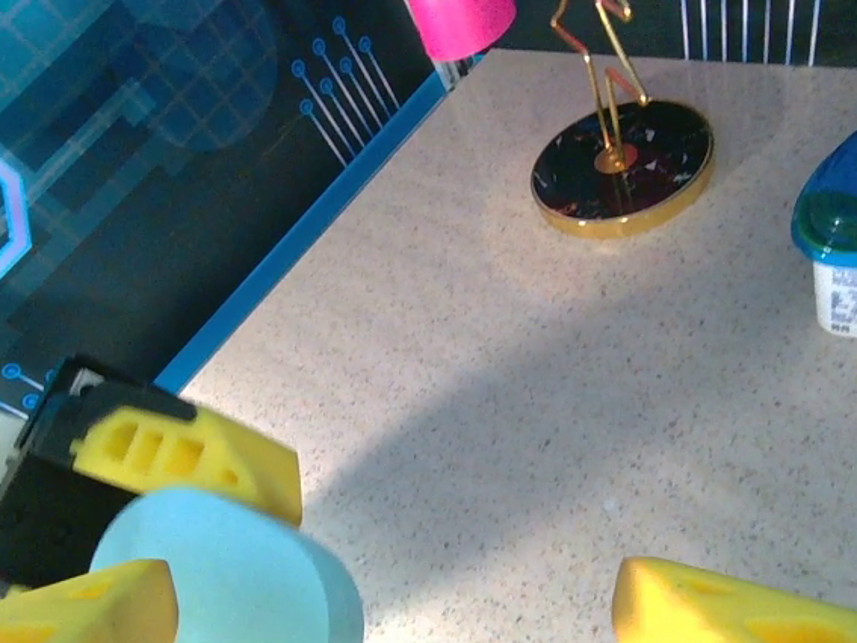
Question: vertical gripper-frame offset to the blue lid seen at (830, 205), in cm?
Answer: 1.1 cm up

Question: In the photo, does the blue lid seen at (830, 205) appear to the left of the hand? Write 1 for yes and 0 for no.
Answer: 0

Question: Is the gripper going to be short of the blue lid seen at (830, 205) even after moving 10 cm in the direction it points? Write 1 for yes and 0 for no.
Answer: 1

